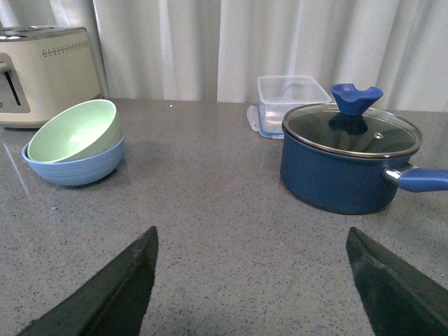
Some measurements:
State the lateral offset of the dark navy pot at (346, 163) with respect to the gripper tips. [centimetres] No need to be exact.
For the fingers to line up with the dark navy pot, the hand should shift 12 cm right.
Along the approach vector, what's the offset from the TCP to the dark navy pot? [centimetres] No need to be exact.
Along the gripper's pointing direction, the dark navy pot lies ahead of the fingertips by 19 cm.
